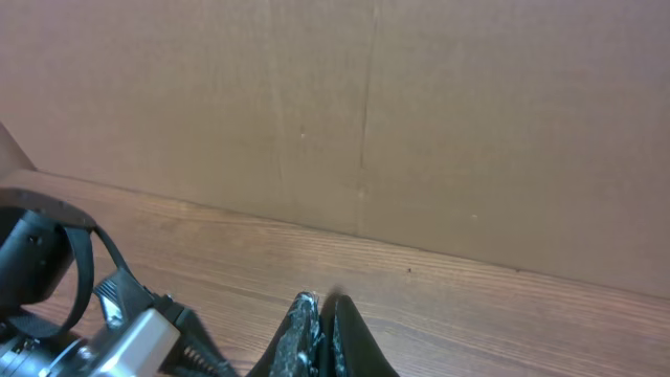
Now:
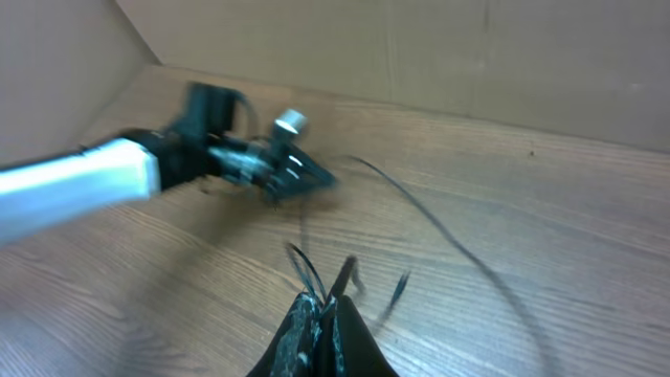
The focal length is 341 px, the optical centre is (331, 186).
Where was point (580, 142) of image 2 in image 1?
[445, 259]
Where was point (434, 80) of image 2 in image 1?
[324, 204]
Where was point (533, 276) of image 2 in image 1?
out of view
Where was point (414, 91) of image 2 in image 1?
[306, 212]
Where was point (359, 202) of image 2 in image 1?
[252, 327]
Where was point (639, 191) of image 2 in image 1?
[491, 301]
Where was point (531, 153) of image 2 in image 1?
[408, 269]
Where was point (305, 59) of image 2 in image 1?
[202, 178]
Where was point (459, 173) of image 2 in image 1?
[348, 291]
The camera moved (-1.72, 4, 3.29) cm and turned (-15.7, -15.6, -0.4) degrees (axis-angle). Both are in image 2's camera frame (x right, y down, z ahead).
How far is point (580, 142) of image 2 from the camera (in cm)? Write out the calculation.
Match in image 1: (445, 259)
Lens distortion: small
Without the rotation = (445, 259) rotated by (15.7, 15.6, 0.4) degrees = (558, 169)
Shift in y = 169 - 142 = 27 px
Pixels from centre = 169 - 186 = -17 px
Depth = (focal length × move down - pixels from centre × move ahead) / shift = (341 × 4 - (-17) × 3.29) / 27 = (1364 - (-55.93)) / 27 = 1419.93 / 27 = 52.6 cm
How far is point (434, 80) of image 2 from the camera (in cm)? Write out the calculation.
Match in image 1: (324, 204)
Lens distortion: small
Without the rotation = (324, 204) rotated by (15.7, 15.6, 0.4) degrees = (421, 108)
Shift in y = 108 - 80 = 28 px
Pixels from centre = 108 - 186 = -78 px
Depth = (focal length × move down - pixels from centre × move ahead) / shift = (341 × 4 - (-78) × 3.29) / 28 = (1364 - (-256.62)) / 28 = 1620.62 / 28 = 57.9 cm
